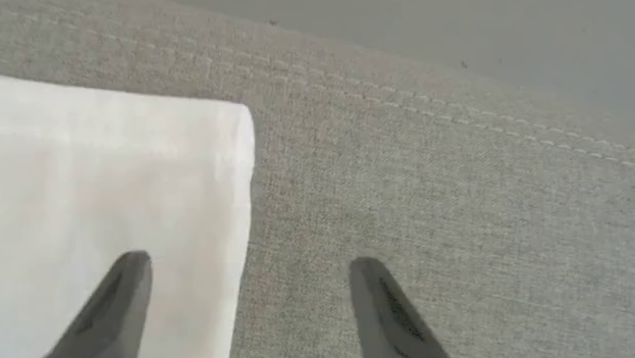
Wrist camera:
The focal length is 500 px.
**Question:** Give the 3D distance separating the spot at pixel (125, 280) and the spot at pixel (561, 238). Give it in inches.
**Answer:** approximately 5.2 inches

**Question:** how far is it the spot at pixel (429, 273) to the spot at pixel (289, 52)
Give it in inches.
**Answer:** approximately 3.0 inches

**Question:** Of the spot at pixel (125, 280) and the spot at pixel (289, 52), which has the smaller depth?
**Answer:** the spot at pixel (125, 280)

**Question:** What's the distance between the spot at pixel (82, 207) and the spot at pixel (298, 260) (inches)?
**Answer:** approximately 2.4 inches

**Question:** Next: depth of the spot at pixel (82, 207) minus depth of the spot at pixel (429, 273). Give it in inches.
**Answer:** approximately -1.0 inches

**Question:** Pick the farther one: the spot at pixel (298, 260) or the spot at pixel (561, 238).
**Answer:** the spot at pixel (561, 238)

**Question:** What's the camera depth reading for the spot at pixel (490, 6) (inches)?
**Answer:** approximately 22.0 inches

